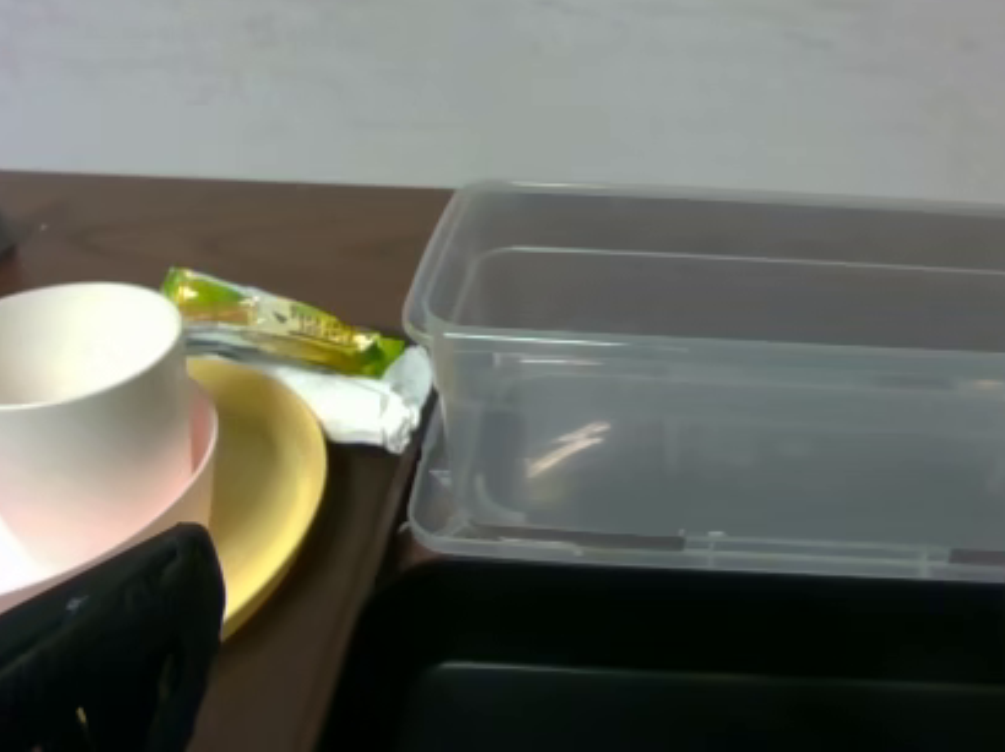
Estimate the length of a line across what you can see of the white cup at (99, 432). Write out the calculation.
Actual size ~ 9.1 cm
Edge pixels: (13, 296), (152, 515)
Size in pixels = sqrt((152 - 13)**2 + (515 - 296)**2) = 259 px
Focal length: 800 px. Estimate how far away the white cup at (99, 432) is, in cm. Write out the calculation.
Depth = focal length * actual size / size in pixels = 800 * 9.1 / 259 = 28.1 cm
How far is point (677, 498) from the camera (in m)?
0.30
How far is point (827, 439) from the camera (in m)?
0.29
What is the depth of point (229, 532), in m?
0.29
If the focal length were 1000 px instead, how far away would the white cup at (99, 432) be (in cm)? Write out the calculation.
Depth = focal length * actual size / size in pixels = 1000 * 9.1 / 259 = 35.1 cm
